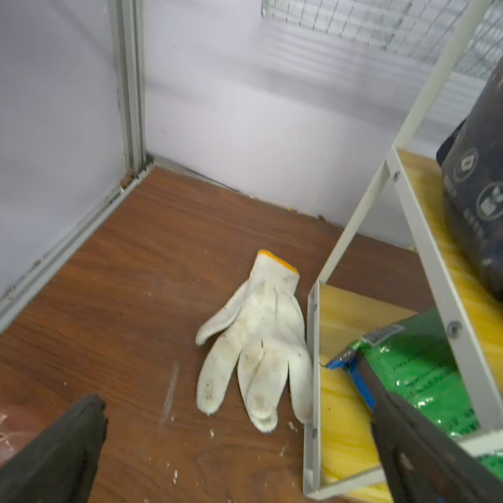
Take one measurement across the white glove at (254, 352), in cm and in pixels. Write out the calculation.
Actual size ≈ 17.7 cm
Opposite edges: (254, 263), (254, 424)
Size in pixels = 424 − 263 = 161 px
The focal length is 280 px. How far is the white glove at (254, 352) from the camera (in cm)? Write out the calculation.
Distance from the camera = focal length × actual size / size in pixels = 280 × 17.7 / 161 = 30.8 cm
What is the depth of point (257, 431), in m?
0.26
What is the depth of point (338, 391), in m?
0.27
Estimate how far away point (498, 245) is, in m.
0.13
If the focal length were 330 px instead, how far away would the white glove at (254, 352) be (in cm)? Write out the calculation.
Distance from the camera = focal length × actual size / size in pixels = 330 × 17.7 / 161 = 36.3 cm
